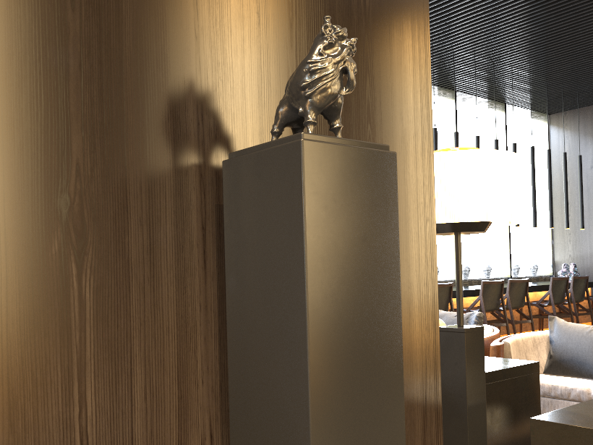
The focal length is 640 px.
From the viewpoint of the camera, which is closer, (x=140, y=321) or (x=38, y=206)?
(x=38, y=206)

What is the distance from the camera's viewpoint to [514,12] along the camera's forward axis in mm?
7816

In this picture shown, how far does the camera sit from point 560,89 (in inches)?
439

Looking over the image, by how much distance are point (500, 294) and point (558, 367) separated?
4449 mm

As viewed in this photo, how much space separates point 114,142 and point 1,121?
0.20 m

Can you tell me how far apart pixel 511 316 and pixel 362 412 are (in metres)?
7.41

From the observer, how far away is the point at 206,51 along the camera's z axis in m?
1.32

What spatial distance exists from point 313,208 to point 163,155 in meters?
0.34

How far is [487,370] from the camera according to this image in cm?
287

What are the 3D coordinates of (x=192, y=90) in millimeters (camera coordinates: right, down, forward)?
(-209, -262, 1290)

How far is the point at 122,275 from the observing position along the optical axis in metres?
1.16

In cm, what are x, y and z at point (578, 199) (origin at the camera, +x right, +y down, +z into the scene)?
(533, -43, 1244)

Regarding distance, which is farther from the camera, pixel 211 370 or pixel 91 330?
pixel 211 370

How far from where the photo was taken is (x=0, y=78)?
1.05 m

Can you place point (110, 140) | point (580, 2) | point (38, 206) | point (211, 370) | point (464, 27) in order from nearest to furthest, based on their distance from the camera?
point (38, 206) → point (110, 140) → point (211, 370) → point (580, 2) → point (464, 27)

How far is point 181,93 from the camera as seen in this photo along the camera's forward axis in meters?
1.27

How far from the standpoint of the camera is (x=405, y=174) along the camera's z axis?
5.58 feet

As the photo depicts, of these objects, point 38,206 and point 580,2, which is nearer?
point 38,206

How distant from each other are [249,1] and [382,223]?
583 mm

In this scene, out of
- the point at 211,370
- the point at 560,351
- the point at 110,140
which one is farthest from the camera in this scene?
the point at 560,351

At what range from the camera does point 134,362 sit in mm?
1159

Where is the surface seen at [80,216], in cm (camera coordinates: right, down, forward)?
(-38, -1, 112)

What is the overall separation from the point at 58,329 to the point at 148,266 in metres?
0.20
